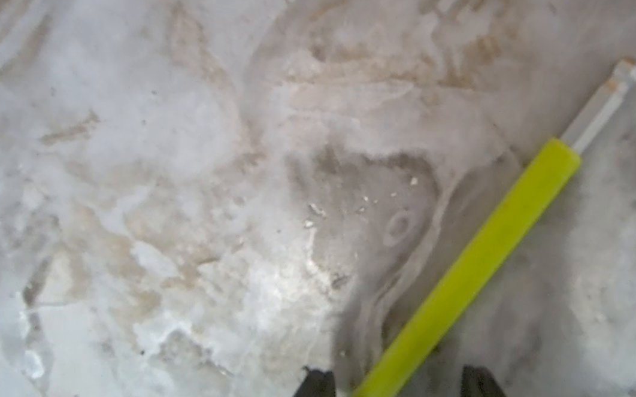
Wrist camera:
In camera coordinates, the spot at pixel (224, 375) has a depth of 4.6 inches.
Seen from the camera, the marble desktop seen at (131, 126) lies at a depth of 4.2 inches.
Between the spot at pixel (55, 36) and the yellow-green hex key seen at (462, 269), the lens is nearest to the yellow-green hex key seen at (462, 269).
Relative to the camera, the spot at pixel (623, 237) sits at a depth of 2.9 inches.
Of the spot at pixel (91, 338) and the spot at pixel (69, 38), the one sitting further away is the spot at pixel (91, 338).
From the look of it, the spot at pixel (229, 221) is 4.1 inches from the camera.
